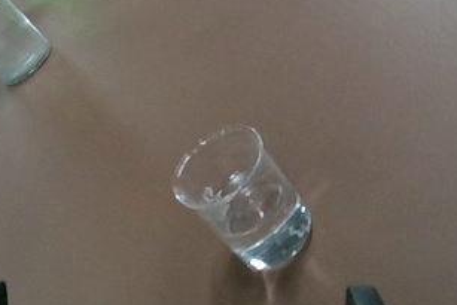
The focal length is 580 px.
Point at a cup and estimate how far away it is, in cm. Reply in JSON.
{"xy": [267, 203], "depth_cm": 27.1}
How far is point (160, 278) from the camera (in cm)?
32.3
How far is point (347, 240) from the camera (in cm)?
27.8
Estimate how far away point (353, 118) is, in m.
0.334
